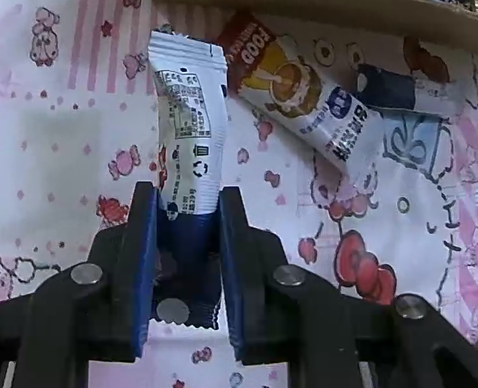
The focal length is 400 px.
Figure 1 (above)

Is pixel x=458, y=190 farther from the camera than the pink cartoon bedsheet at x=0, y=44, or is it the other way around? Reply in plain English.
Checking pixel x=458, y=190 against the pink cartoon bedsheet at x=0, y=44, the farther from the camera turns out to be pixel x=458, y=190.
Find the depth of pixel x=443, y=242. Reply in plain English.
The depth of pixel x=443, y=242 is 23.5 cm.
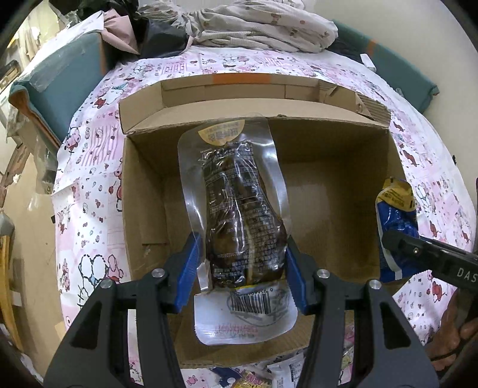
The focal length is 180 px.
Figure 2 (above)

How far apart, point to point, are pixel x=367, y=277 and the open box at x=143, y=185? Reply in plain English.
A string stretched from pixel x=367, y=277 to the open box at x=143, y=185 would measure 29.5 cm.
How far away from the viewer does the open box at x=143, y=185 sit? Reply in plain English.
The camera depth at the open box at x=143, y=185 is 14.5 cm.
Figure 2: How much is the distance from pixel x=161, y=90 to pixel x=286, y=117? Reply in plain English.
The vector from pixel x=161, y=90 to pixel x=286, y=117 has a length of 22.1 cm.
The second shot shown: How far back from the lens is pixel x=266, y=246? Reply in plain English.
Seen from the camera, pixel x=266, y=246 lies at a depth of 9.9 cm.
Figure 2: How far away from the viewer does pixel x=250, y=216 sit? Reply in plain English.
From where the picture was taken, pixel x=250, y=216 is about 10.4 cm away.
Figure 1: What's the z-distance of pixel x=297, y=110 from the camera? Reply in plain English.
The depth of pixel x=297, y=110 is 19.3 cm.
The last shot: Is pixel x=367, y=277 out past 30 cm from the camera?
No
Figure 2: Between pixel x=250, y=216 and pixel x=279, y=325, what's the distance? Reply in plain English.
In the real scene, pixel x=250, y=216 and pixel x=279, y=325 are separated by 7.3 cm, point to point.
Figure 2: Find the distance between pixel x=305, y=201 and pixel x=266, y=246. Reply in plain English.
The vector from pixel x=305, y=201 to pixel x=266, y=246 has a length of 15.2 cm.
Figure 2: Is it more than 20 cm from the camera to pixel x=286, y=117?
No
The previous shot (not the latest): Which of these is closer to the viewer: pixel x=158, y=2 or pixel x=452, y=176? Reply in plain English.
When pixel x=158, y=2 and pixel x=452, y=176 are compared by distance to the camera, the closer is pixel x=158, y=2.
